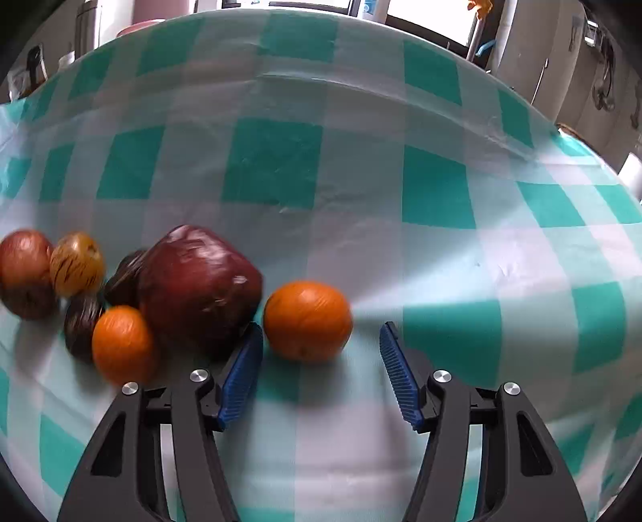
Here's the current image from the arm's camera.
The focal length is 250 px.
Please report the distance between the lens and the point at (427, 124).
It's 15.0 centimeters away.
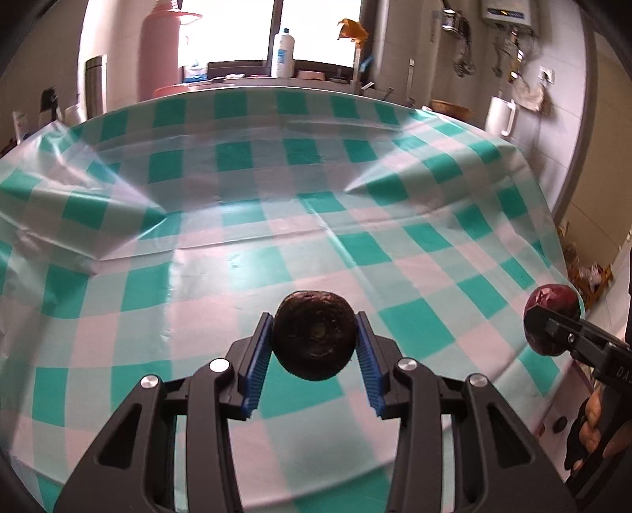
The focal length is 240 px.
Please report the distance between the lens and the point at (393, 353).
It's 8.6 centimeters away.
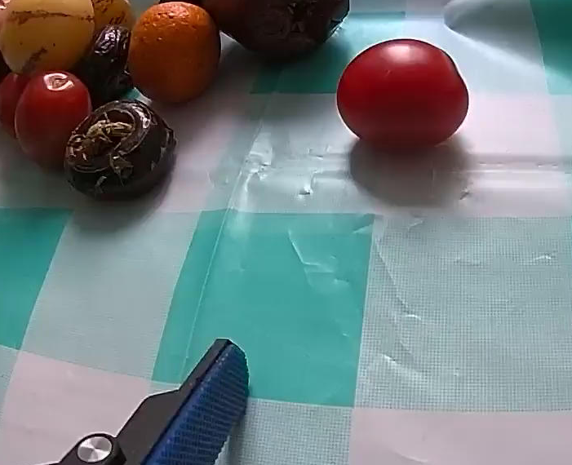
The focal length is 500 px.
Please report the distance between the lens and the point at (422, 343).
It's 12.0 centimeters away.
